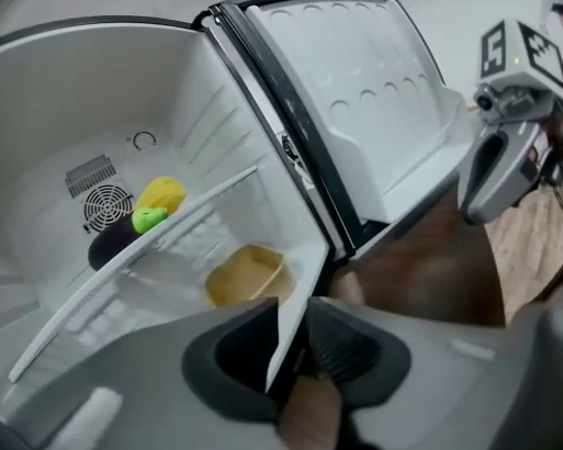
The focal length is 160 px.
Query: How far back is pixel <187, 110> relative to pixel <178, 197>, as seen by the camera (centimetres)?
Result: 5.6
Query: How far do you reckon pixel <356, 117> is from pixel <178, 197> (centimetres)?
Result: 27.7
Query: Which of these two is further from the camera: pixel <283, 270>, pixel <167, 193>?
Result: pixel <283, 270>
